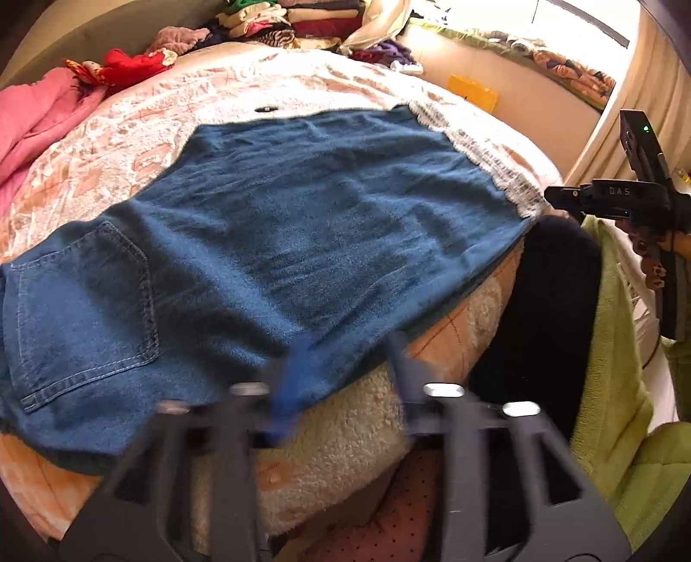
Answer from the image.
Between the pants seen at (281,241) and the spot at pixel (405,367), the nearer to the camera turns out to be the spot at pixel (405,367).
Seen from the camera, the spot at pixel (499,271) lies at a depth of 20.1 cm.
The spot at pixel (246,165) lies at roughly 18.0 cm from the camera.
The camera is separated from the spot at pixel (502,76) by 101.5 cm.
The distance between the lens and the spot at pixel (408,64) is 114.9 cm.
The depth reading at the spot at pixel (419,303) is 14.8 cm.
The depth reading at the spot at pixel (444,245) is 17.5 cm.
